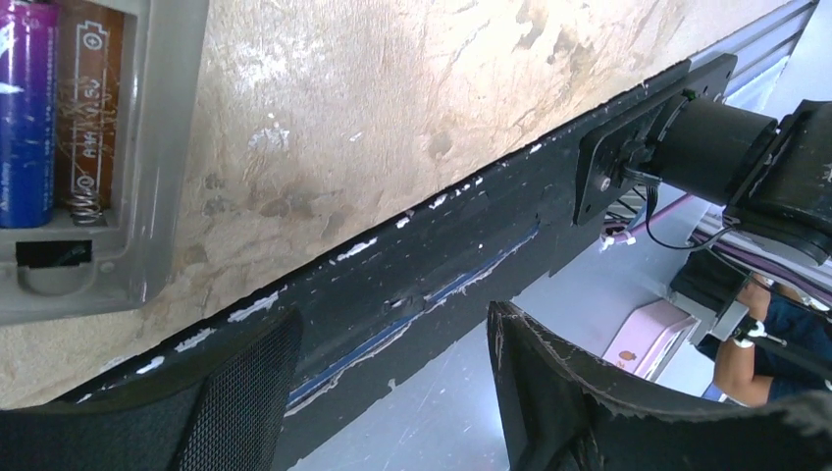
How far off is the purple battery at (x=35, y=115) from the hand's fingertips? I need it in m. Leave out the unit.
0.106
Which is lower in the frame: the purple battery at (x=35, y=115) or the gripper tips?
the gripper tips
